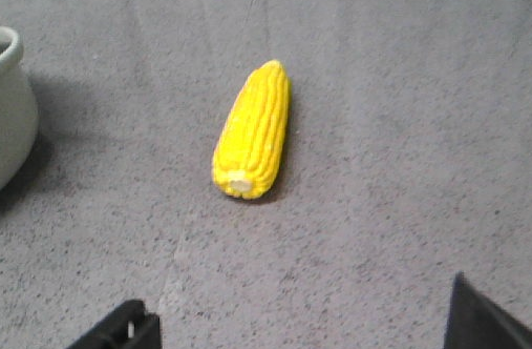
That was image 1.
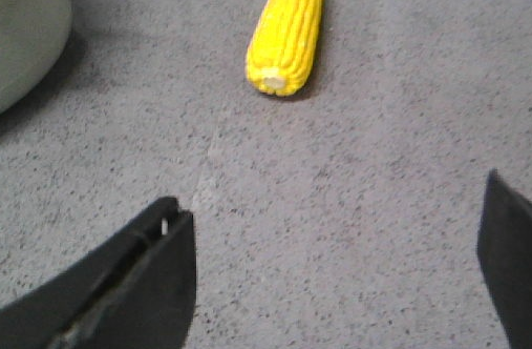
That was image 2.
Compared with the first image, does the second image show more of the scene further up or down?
down
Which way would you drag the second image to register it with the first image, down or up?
down
